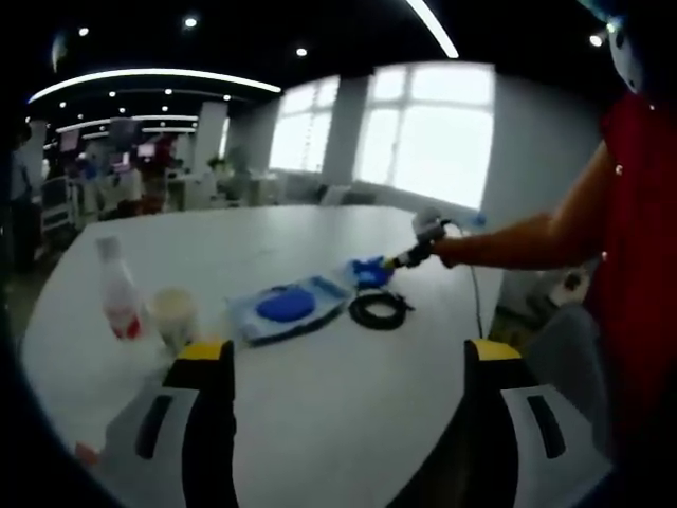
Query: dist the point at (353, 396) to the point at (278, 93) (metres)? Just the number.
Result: 5.380
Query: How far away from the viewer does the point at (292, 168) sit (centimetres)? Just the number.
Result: 389.9
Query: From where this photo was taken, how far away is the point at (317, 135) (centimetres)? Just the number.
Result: 340.1
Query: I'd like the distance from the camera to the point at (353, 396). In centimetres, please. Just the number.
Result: 23.1
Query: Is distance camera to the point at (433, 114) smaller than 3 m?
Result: Yes.
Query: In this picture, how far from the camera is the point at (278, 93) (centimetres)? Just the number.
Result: 393.2
